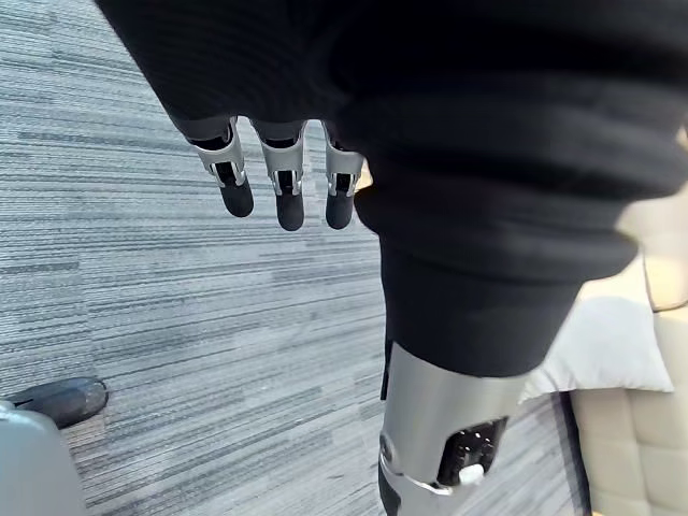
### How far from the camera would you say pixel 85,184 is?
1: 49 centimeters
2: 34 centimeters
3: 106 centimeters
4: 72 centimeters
1

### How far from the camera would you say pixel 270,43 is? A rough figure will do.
6 centimeters

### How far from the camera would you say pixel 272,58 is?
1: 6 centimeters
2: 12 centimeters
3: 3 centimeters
1

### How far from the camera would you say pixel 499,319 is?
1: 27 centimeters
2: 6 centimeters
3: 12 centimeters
2

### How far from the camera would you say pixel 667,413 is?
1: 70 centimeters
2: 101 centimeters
2

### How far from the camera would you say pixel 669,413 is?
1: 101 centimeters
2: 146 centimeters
1

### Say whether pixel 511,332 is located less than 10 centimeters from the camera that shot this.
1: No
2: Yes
2

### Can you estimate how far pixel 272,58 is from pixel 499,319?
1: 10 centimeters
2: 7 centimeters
2

